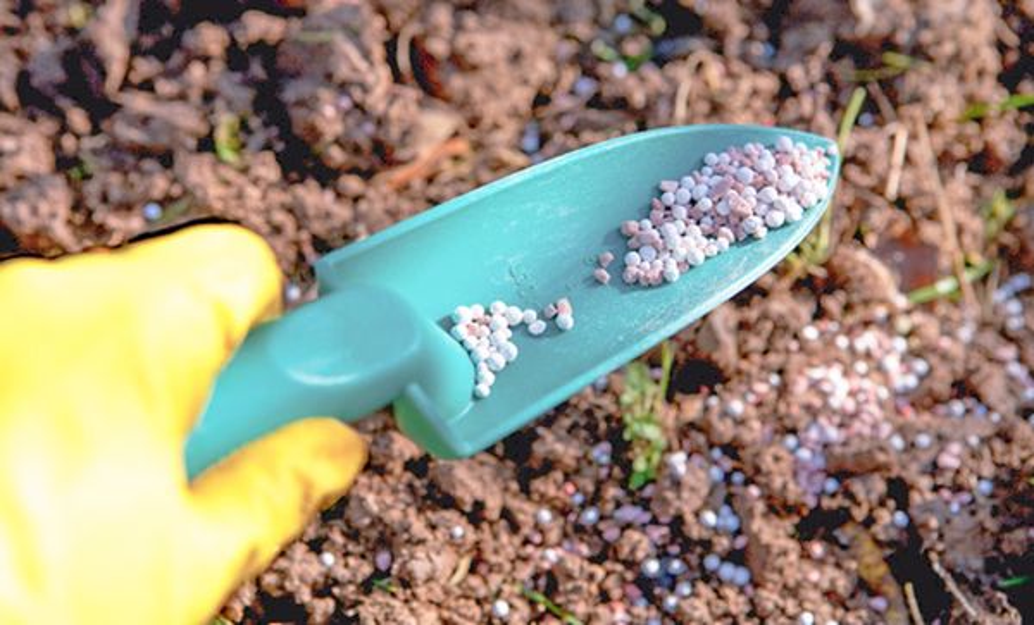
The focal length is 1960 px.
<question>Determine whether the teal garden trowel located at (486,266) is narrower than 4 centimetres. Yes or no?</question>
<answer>No</answer>
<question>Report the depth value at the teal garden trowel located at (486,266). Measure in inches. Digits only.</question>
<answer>25.6</answer>
